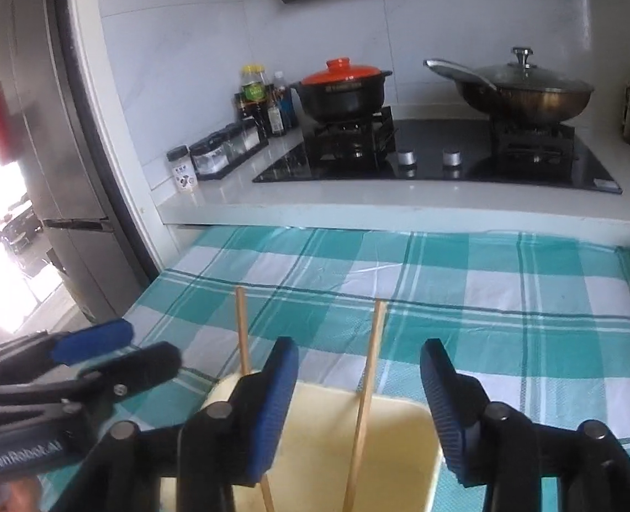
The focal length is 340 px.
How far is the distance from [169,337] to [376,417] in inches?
14.88

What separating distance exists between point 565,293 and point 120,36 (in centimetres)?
99.6

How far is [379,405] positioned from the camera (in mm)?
196

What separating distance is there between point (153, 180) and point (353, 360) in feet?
2.18

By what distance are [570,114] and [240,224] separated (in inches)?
28.15

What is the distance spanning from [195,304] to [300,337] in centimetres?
20.5

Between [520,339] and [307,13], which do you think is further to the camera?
[307,13]

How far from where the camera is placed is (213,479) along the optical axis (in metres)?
0.06

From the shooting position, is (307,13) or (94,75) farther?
(307,13)

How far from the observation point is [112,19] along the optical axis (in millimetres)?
534

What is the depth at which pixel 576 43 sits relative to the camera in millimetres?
590

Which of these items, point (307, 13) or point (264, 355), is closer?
point (264, 355)

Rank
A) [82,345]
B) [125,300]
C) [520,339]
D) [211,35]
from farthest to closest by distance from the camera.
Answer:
1. [125,300]
2. [211,35]
3. [520,339]
4. [82,345]

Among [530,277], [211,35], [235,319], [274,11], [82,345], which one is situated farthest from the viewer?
[274,11]

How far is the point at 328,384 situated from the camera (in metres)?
0.35

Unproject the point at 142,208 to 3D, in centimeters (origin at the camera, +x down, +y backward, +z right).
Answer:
(-11.2, -74.0, -42.1)

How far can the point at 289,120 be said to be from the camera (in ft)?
3.47

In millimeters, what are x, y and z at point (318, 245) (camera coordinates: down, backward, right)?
(-18, -574, 5)

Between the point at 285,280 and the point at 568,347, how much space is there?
402 mm

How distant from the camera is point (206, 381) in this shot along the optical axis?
1.280ft

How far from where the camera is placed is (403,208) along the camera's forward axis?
0.52 m

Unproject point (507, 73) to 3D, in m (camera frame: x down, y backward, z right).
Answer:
(-0.365, -0.520, 0.369)

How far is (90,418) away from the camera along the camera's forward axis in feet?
0.32
